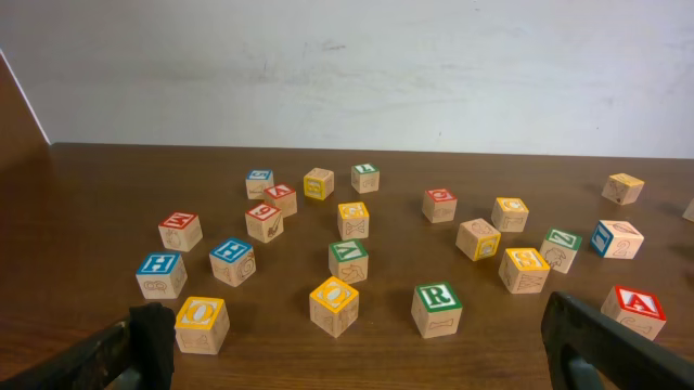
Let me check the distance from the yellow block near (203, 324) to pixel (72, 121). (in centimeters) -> 58.9 centimeters
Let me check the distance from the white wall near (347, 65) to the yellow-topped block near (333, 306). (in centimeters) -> 40.8 centimeters
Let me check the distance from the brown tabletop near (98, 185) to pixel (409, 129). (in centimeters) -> 49.4 centimeters
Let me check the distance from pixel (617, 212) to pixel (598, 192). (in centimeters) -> 5.4 centimeters
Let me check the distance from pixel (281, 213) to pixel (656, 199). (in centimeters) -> 51.7 centimeters
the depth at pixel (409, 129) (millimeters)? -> 613 millimeters
